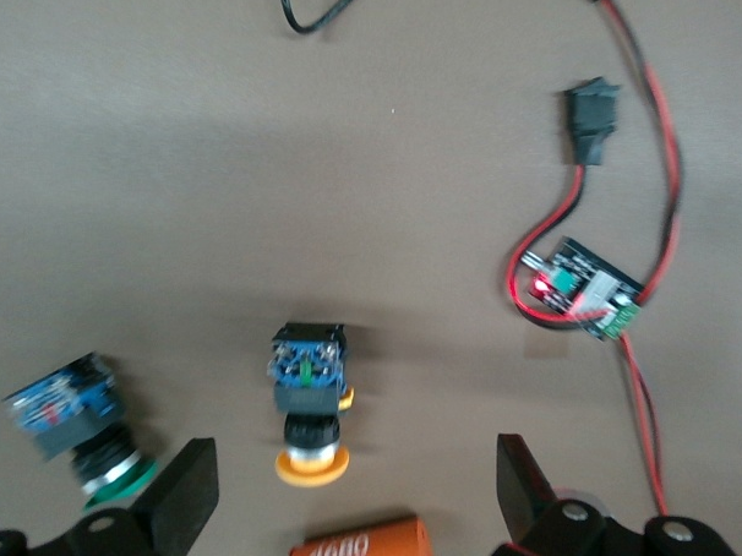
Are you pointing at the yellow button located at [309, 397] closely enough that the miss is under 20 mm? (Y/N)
N.
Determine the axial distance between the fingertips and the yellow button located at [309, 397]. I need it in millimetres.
71 mm.
